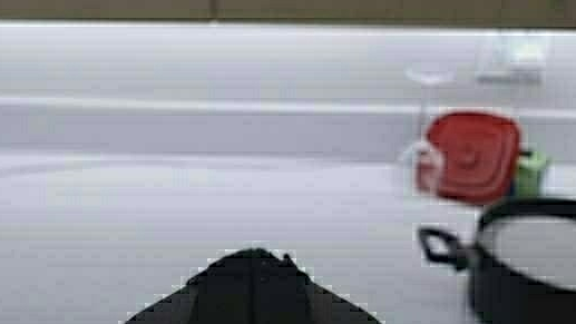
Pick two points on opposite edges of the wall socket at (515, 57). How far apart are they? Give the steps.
Actual size ≈ 11.0 cm
Opposite edges: (480, 56), (548, 58)
Apparent size = √((548 − 480)² + (58 − 56)²) = 68 px
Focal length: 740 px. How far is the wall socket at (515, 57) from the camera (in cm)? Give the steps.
Depth = focal length × actual size / apparent size = 740 × 11.0 / 68 = 119.7 cm
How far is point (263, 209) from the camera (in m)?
1.103
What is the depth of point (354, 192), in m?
1.158
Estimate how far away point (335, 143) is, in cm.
127.7
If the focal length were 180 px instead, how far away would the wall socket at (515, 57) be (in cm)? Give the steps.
Depth = focal length × actual size / apparent size = 180 × 11.0 / 68 = 29.1 cm
